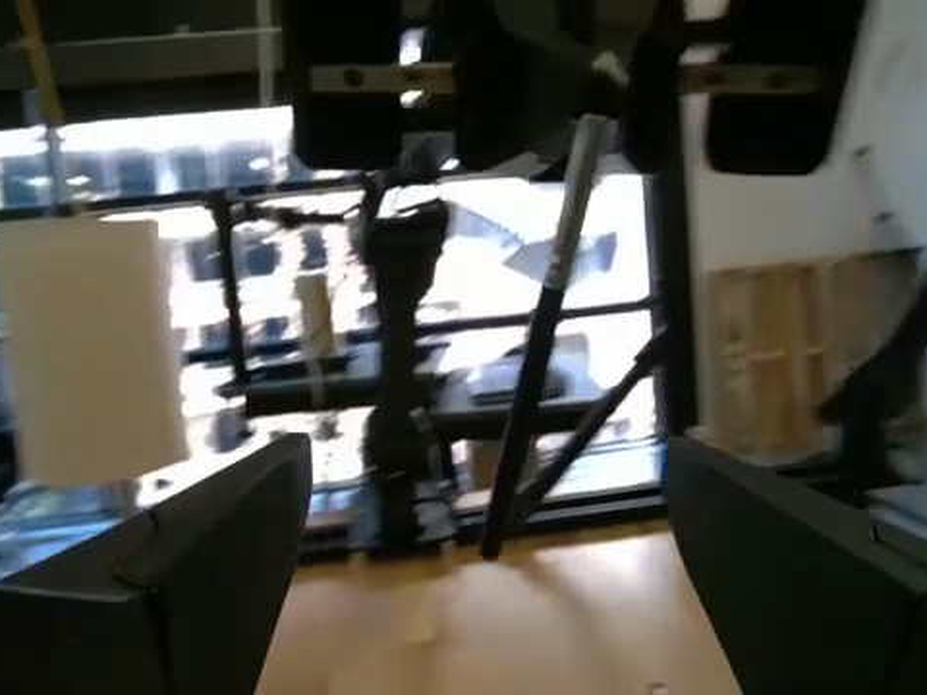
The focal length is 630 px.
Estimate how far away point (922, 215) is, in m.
3.139
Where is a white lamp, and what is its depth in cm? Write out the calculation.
Position in the image: (89, 348)
Endpoints: (74, 217), (108, 483)
Span in pixels = √((108 - 74)² + (483 - 217)²) = 268 px
Real span ≈ 24.8 cm
Distance = focal length · real span / span in pixels = 630 · 24.8 / 268 = 58.3 cm
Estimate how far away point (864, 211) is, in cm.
339.1
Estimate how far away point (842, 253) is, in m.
3.398
